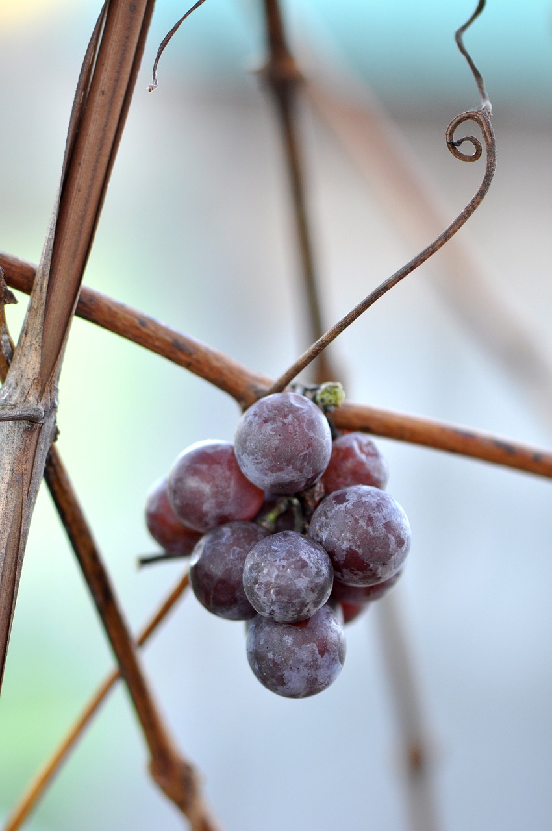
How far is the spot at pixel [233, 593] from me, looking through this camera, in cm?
17.3cm
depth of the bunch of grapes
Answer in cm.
16.6cm
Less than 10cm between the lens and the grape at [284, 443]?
Nope
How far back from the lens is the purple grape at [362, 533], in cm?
16.4cm
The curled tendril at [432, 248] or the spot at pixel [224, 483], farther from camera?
The spot at pixel [224, 483]
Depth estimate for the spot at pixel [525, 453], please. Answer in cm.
20.2cm
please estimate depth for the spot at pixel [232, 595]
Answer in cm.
17.3cm
